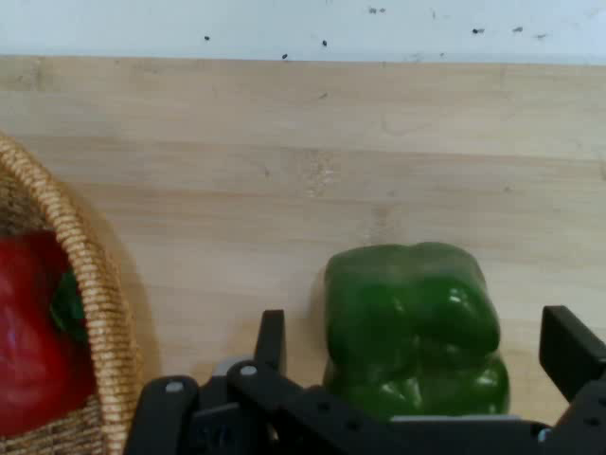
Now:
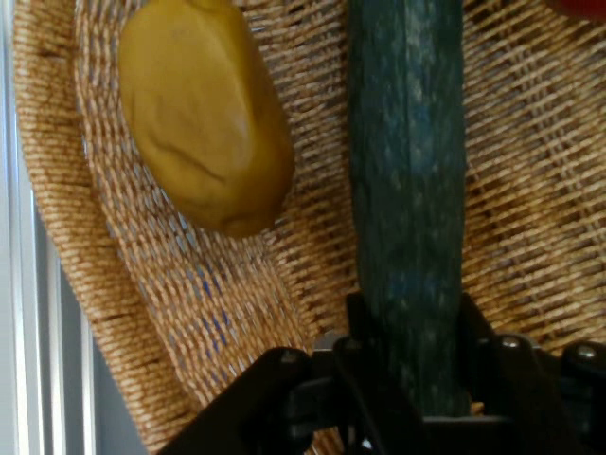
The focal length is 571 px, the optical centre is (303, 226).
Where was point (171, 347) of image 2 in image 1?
out of view
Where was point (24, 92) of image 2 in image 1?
out of view
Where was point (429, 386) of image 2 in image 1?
out of view
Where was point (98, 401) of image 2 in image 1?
out of view
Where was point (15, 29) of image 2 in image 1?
out of view
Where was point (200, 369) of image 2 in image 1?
out of view
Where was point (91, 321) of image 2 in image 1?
out of view
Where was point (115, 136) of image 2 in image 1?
out of view
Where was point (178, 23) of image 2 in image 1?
out of view
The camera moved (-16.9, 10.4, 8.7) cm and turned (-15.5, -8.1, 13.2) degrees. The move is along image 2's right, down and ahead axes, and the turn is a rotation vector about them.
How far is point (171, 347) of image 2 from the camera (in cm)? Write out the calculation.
Same point in image 1: out of view, so can't triangulate
Depth ≈ 21.7 cm
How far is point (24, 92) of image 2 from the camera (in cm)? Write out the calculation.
Same point in image 1: out of view, so can't triangulate
Depth ≈ 20.1 cm
